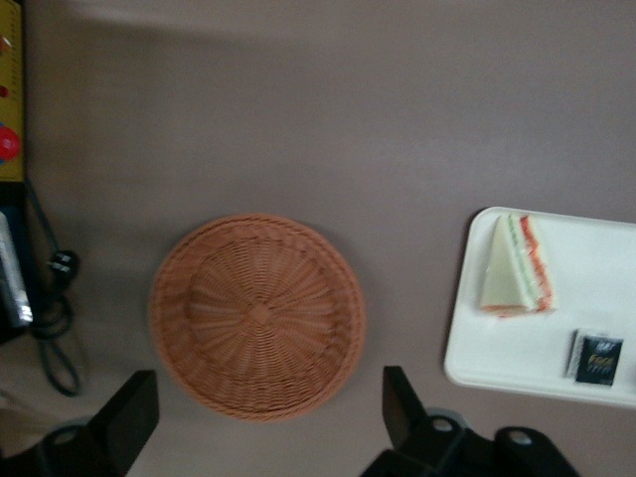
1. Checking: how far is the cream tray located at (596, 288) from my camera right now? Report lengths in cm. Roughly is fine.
55 cm
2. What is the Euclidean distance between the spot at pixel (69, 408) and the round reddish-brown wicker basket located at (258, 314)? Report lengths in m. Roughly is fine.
0.35 m
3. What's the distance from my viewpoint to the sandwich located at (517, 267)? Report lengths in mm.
531 mm
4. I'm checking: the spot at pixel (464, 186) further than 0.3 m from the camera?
Yep
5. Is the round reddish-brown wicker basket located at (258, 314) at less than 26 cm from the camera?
Nope
